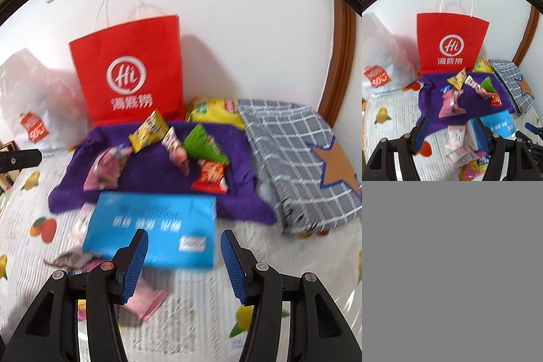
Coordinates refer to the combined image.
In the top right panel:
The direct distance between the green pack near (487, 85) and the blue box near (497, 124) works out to 0.166 meters.
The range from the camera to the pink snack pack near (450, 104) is 0.245 meters.
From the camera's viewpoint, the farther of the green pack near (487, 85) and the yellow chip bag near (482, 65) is the yellow chip bag.
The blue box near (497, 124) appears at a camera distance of 0.208 meters.
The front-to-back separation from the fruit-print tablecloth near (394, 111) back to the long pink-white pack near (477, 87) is 0.084 meters.
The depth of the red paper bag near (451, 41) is 0.252 meters.
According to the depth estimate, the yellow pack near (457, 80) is 0.328 meters from the camera.
